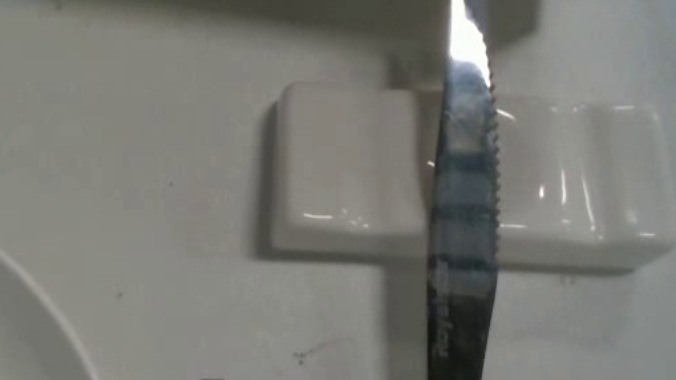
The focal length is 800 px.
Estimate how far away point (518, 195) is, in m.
0.202
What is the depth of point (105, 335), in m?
0.206
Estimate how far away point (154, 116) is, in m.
0.220
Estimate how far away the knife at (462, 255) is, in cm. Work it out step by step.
Physical span ≈ 1.7 cm
Edge pixels: (428, 254), (495, 256)
Apparent span = √((495 - 428)² + (256 - 254)²) = 67 px
Distance from the camera = focal length × physical span / apparent span = 800 × 1.7 / 67 = 20.3 cm
